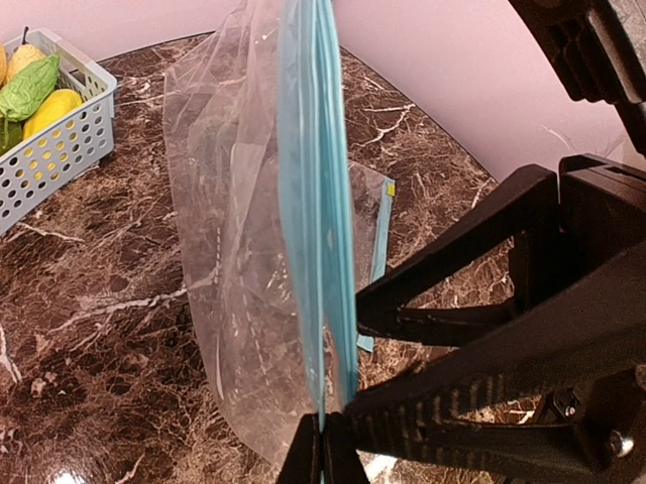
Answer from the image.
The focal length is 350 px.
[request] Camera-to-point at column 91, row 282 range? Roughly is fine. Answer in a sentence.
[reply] The point at column 91, row 282 sits about 25 cm away.
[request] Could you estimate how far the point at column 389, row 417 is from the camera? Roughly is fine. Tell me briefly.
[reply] Maybe 7 cm.
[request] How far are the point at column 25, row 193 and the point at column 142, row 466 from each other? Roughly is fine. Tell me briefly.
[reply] Looks like 25 cm.
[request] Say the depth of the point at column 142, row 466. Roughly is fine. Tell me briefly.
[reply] Estimated at 19 cm.
